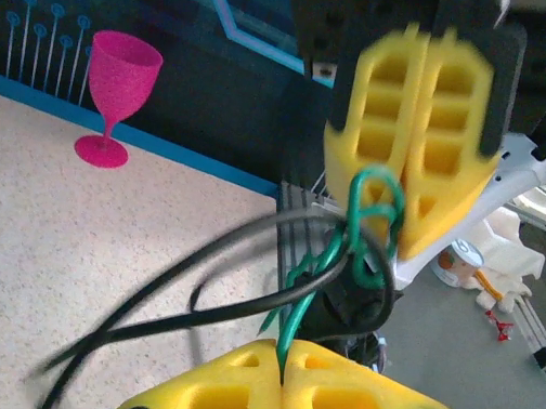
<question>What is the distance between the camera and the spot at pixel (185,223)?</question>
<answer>The spot at pixel (185,223) sits about 0.592 m away.</answer>
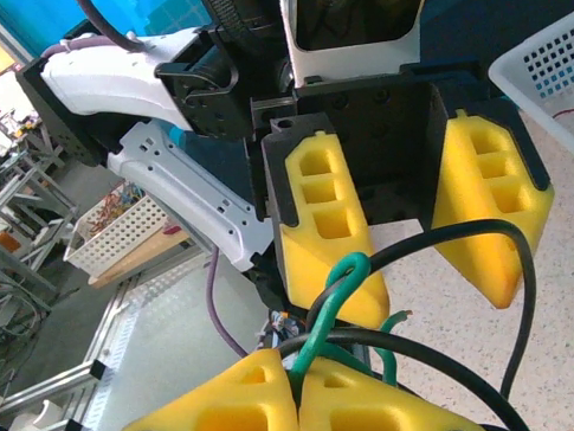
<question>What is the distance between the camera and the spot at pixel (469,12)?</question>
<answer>The spot at pixel (469,12) sits about 0.675 m away.</answer>
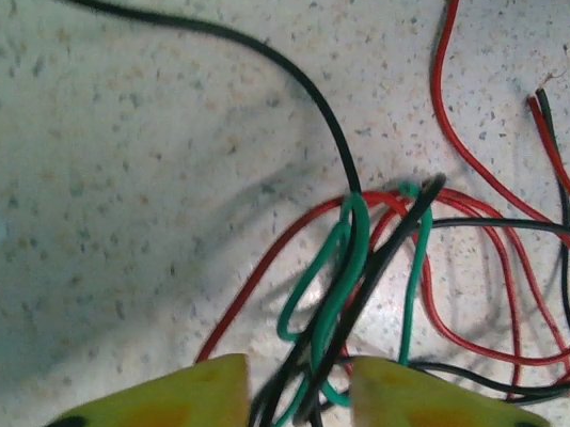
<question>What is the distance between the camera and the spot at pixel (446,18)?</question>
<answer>The spot at pixel (446,18) sits about 0.154 m away.</answer>
